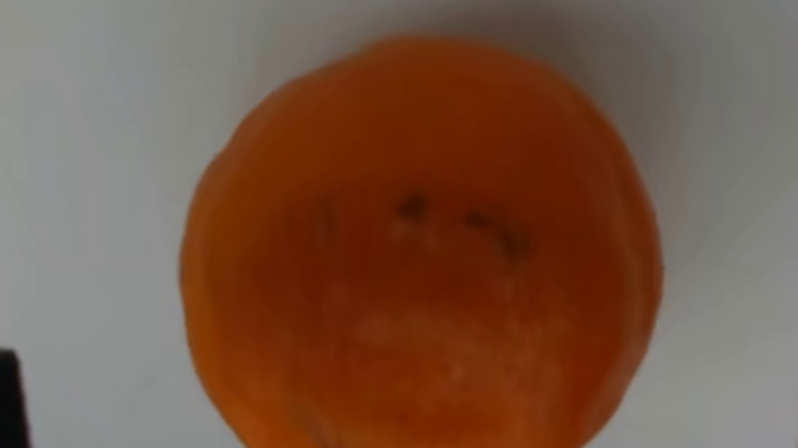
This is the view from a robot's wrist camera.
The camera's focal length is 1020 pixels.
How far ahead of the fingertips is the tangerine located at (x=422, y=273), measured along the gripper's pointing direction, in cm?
The tangerine located at (x=422, y=273) is 2.9 cm ahead.
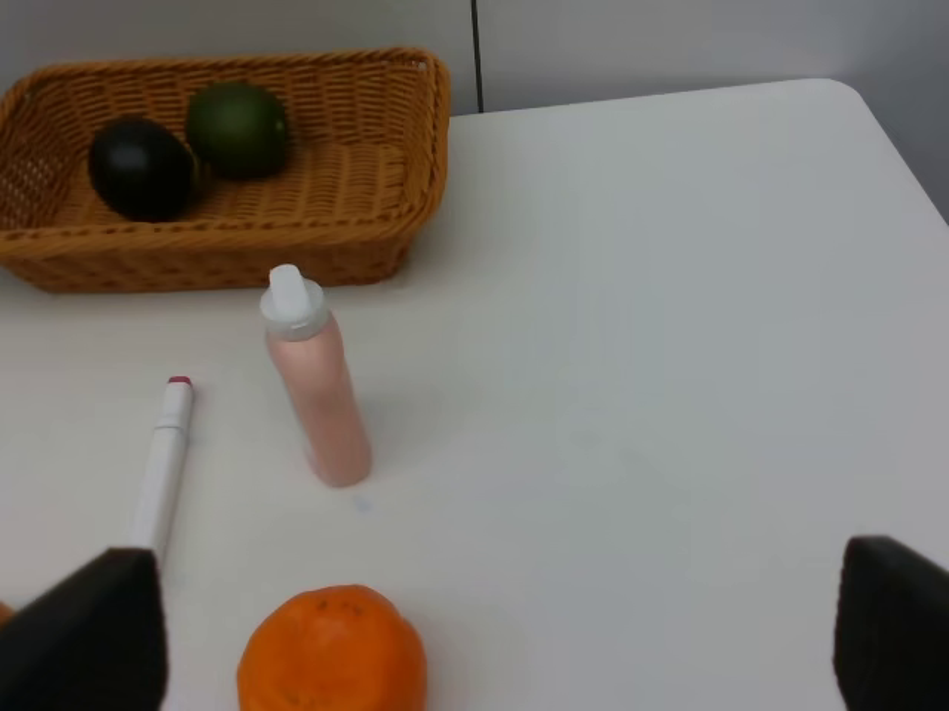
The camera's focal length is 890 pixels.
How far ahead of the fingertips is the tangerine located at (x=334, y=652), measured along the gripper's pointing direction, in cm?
The tangerine located at (x=334, y=652) is 17.2 cm ahead.
